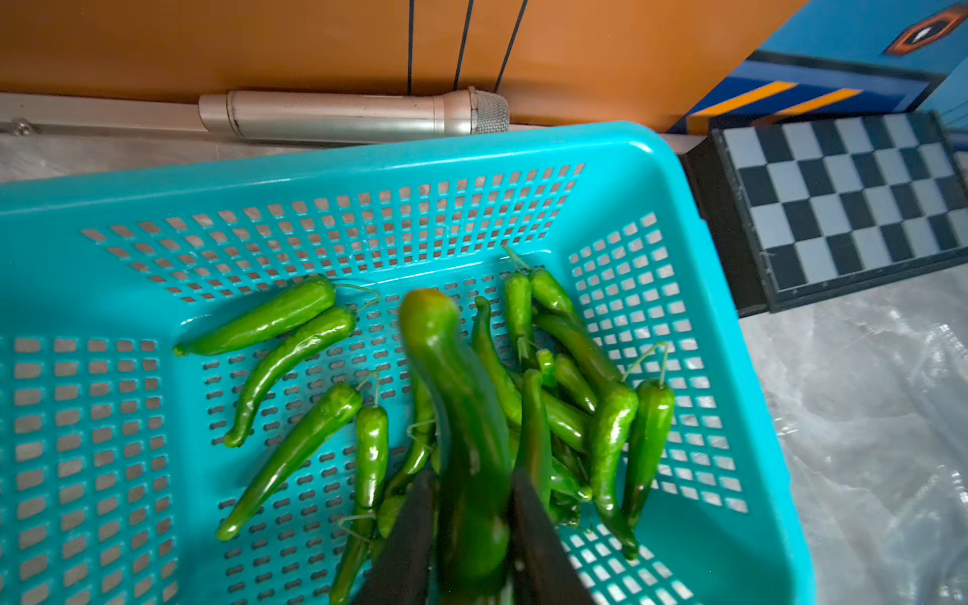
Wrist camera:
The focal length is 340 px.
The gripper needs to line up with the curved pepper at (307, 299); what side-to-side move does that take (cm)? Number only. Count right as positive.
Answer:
-10.4
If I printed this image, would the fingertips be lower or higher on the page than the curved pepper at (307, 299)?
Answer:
lower
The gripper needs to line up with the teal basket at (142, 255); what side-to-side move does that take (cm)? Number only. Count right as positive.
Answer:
-16.1
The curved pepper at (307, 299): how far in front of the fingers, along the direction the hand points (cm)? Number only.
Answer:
12.7
